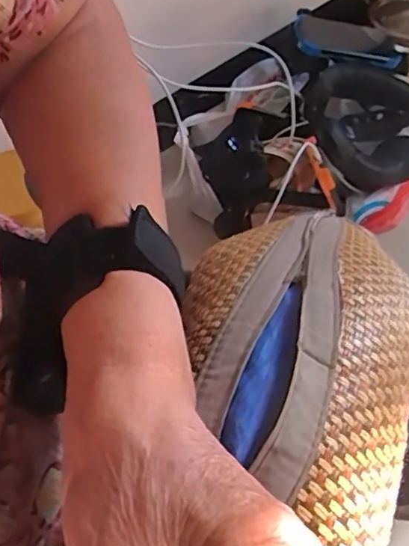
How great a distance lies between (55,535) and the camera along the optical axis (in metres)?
0.241

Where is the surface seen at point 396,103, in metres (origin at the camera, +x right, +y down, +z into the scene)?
(0.274, -0.244, 0.798)

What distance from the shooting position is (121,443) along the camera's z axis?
0.526 feet

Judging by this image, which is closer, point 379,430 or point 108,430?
point 108,430

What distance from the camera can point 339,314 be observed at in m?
0.262

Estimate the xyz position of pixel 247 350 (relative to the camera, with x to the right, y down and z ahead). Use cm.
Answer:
(1.8, 3.4, 25.0)

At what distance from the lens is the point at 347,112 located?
0.829 meters

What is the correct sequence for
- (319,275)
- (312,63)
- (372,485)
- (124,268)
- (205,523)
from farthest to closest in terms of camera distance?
(312,63), (319,275), (372,485), (124,268), (205,523)

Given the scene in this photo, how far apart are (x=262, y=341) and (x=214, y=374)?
26 millimetres

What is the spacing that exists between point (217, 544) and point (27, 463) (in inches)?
4.47

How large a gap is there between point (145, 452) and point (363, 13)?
114.8 centimetres

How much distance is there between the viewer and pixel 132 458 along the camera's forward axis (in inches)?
6.22

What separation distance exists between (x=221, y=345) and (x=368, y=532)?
0.292 ft

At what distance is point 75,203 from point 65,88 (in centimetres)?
5.2

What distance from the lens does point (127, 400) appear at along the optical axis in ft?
0.558

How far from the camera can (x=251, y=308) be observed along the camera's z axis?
26.5 cm

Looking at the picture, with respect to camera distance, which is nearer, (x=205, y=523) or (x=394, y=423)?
(x=205, y=523)

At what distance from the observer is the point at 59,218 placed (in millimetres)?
227

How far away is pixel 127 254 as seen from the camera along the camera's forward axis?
20.1 cm

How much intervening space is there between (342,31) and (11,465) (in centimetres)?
80.1

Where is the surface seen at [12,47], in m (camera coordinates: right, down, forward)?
(-0.083, -0.097, 0.224)

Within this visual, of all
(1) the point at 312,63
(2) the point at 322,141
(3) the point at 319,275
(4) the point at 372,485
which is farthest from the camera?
(1) the point at 312,63

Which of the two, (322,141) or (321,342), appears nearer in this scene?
(321,342)
